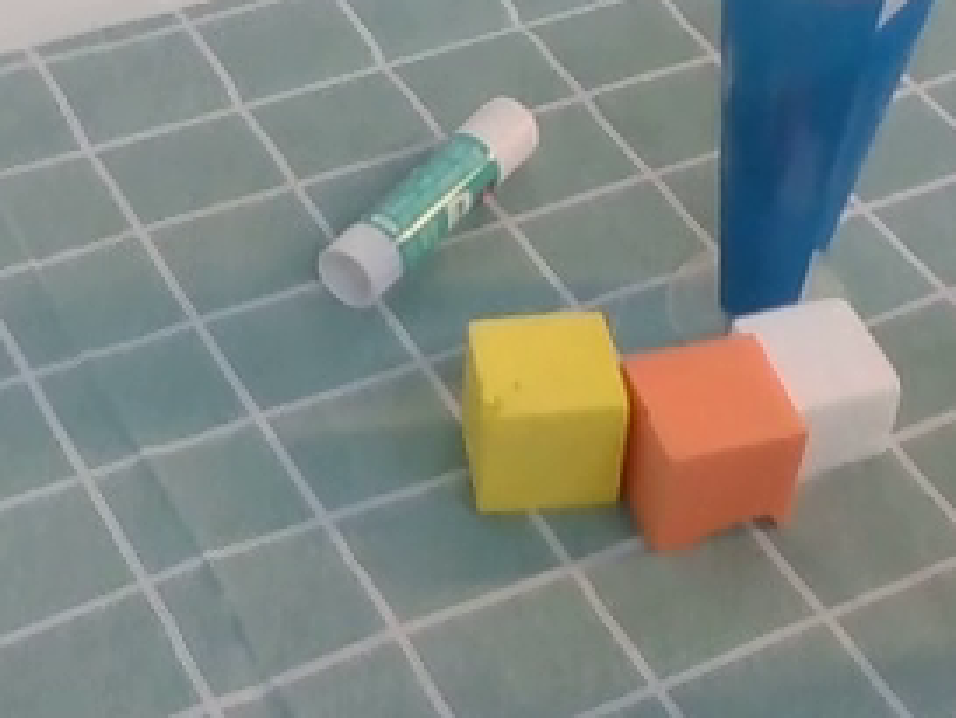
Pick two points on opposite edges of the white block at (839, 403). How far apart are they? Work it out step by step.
True span ≈ 4.3 cm
Edge pixels: (792, 305), (865, 457)
Apparent span = √((865 - 792)² + (457 - 305)²) = 169 px
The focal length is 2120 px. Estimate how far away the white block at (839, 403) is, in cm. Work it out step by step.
Distance = focal length · true span / apparent span = 2120 · 4.3 / 169 = 53.9 cm
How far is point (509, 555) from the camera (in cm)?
52.6
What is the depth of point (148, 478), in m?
0.539
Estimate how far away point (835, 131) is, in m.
0.517
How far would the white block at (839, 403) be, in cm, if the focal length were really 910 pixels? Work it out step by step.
Distance = focal length · true span / apparent span = 910 · 4.3 / 169 = 23.2 cm
